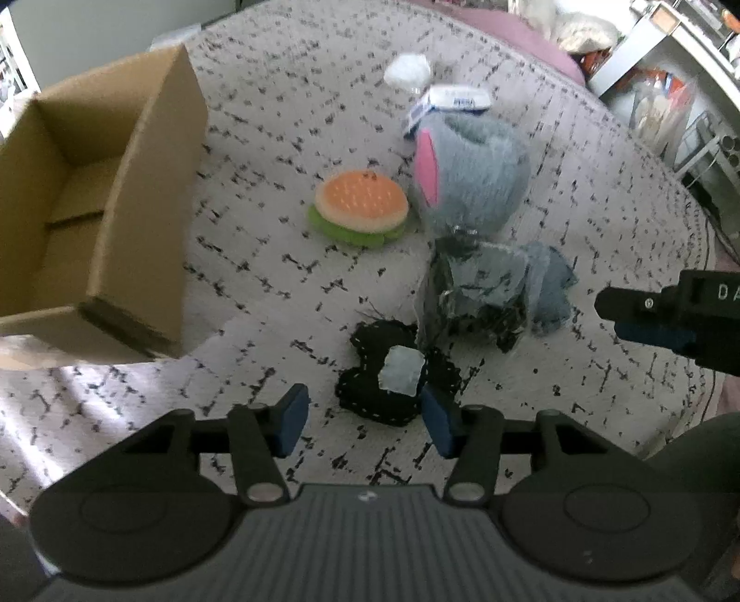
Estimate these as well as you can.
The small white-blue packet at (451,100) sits 8.1 in from the camera.
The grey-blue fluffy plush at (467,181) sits 7.2 in from the camera.
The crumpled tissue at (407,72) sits 10.5 in from the camera.
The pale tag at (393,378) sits 6.6 in from the camera.
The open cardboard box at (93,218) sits 7.7 in from the camera.
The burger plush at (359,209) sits 7.8 in from the camera.
